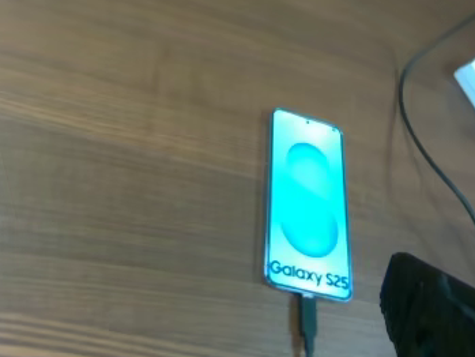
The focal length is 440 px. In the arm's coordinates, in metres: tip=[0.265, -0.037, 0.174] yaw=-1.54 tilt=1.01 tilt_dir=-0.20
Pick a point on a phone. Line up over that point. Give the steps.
Phone: at (308, 262)
Where the gripper would land: (60, 331)
Error right in the picture ~ 0.170 m
Error up in the picture ~ 0.050 m
Picture right, in the arm's axes = (cos(yaw), sin(yaw)) = (cos(-1.54), sin(-1.54)) = (0.031, -1.000)
Picture up, in the arm's axes = (-sin(yaw), cos(yaw)) = (1.000, 0.031)
Move = error right * picture right + error up * picture up = 0.170 * (0.031, -1.000) + 0.050 * (1.000, 0.031) = (0.055, -0.168) m
New position = tip + move = (0.265, -0.037) + (0.055, -0.168) = (0.320, -0.205) m
Length of the move = sqrt(0.055**2 + (-0.168)**2) = 0.177 m
Lined up already (within 0.02 m)? 0.177 >= 0.02, so no
